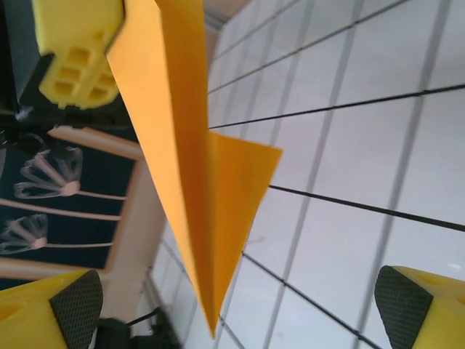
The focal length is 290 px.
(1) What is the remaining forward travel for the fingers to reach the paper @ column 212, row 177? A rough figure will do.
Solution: 0.04 meters.
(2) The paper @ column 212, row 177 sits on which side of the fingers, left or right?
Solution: Left.
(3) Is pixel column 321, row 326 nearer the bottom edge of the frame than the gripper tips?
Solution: Yes.
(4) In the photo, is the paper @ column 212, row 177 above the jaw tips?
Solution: Yes.
